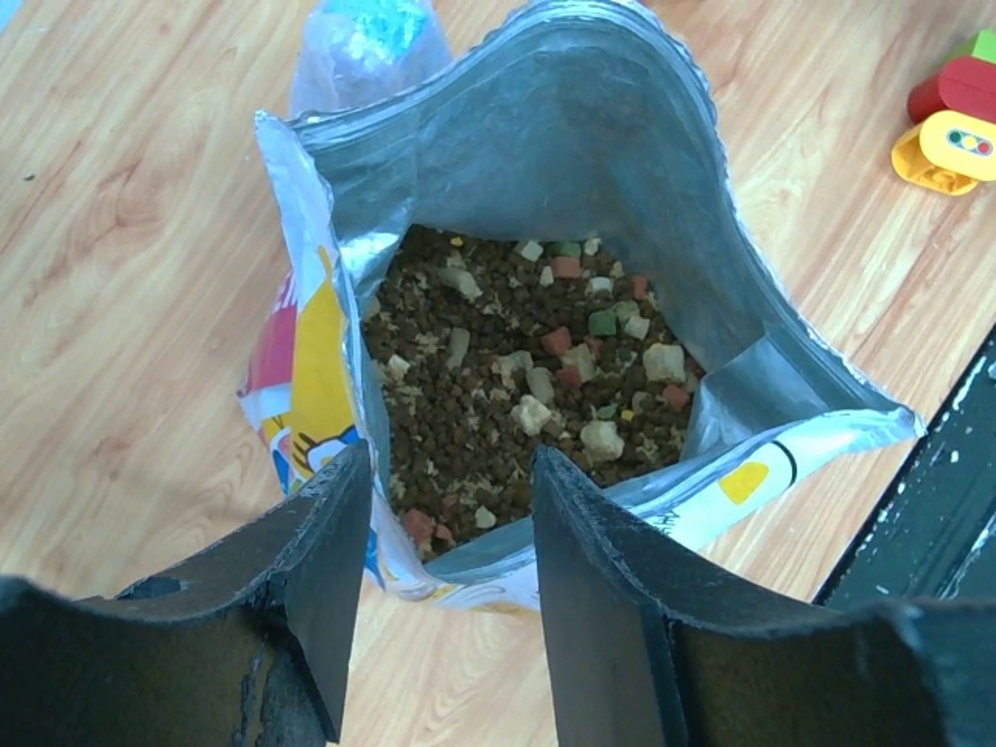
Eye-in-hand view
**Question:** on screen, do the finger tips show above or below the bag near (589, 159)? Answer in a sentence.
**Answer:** In the picture, the finger tips are below the bag near (589, 159).

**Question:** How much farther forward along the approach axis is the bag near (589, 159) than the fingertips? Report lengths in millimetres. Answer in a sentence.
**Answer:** For the fingertips to be even with the bag near (589, 159), the arm must advance 180 millimetres.

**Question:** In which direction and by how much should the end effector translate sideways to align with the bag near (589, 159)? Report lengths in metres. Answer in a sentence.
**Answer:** With respect to the gripper tips, the lateral displacement of the bag near (589, 159) is 0.06 metres right.

